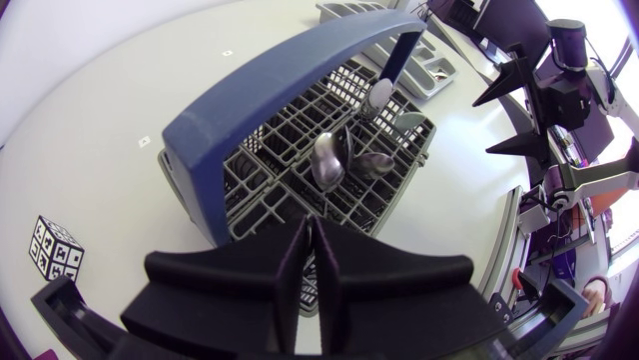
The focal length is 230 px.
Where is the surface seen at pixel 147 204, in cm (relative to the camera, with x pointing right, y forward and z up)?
(-19.9, 22.2, -5.0)

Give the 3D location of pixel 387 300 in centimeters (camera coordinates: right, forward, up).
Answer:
(1.5, 3.7, -2.7)

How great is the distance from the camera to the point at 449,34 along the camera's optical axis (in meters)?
0.854

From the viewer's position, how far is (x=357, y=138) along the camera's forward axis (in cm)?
19.3

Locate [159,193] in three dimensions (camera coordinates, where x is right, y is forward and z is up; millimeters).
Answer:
(-186, 233, -37)

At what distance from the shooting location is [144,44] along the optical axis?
363mm

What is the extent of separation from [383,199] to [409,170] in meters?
0.035

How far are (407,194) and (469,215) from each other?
14.1 cm

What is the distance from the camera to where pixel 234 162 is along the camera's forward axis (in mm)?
149

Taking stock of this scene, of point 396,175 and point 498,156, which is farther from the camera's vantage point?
point 498,156

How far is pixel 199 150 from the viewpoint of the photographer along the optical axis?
4.9 centimetres

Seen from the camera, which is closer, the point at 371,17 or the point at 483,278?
the point at 371,17

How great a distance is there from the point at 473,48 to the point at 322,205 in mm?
1327

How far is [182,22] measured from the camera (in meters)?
0.426

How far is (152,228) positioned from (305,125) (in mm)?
212

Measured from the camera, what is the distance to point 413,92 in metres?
0.422

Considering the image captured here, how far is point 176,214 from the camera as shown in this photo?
22.7 centimetres

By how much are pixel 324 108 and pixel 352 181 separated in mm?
72

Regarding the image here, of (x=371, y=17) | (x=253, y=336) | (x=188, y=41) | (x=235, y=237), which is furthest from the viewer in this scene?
(x=188, y=41)

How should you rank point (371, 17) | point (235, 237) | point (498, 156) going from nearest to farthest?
point (371, 17)
point (235, 237)
point (498, 156)

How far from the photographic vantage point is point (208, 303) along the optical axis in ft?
0.110

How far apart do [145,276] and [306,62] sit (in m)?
0.270

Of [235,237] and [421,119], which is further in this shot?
[421,119]
